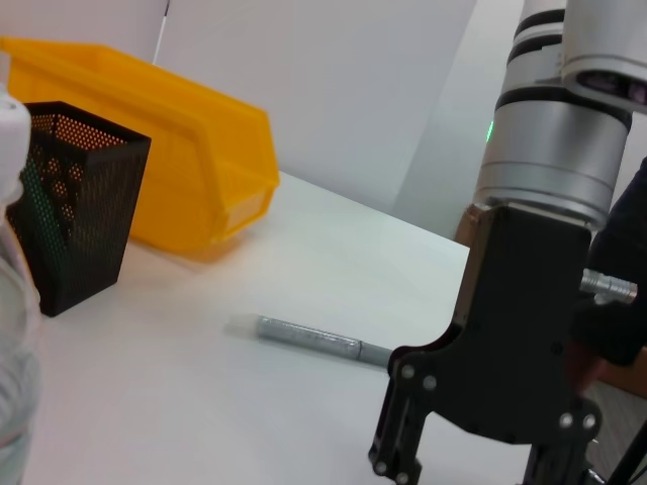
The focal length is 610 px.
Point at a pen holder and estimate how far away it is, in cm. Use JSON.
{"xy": [71, 223], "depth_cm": 35.3}
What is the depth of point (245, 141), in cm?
58.2
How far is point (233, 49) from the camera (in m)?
0.863
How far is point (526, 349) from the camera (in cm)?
24.6
